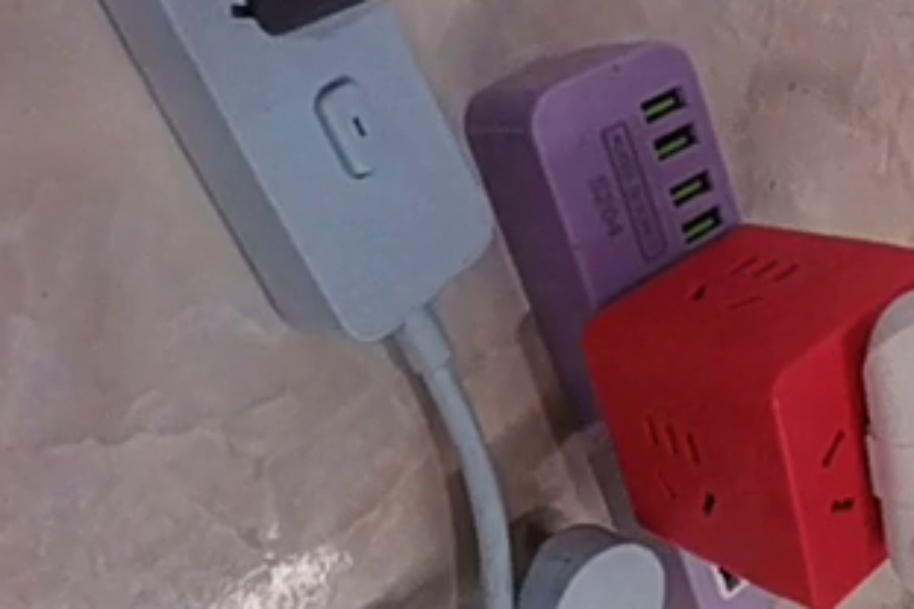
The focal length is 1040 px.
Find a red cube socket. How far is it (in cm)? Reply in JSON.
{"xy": [730, 357], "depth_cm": 19.9}
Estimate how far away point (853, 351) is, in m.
0.194
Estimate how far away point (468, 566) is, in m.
0.254
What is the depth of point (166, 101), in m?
0.190
